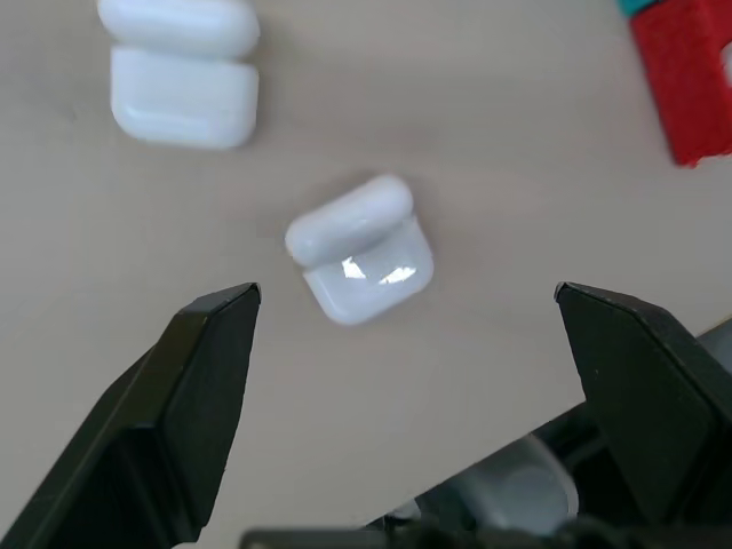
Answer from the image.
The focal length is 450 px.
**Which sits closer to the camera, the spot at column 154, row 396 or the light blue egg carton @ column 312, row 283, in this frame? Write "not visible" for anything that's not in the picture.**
not visible

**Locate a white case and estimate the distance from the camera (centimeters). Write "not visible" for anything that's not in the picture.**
column 361, row 247, 17 cm

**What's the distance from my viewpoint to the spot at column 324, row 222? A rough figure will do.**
Roughly 16 cm.

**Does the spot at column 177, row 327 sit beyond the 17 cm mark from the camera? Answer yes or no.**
no

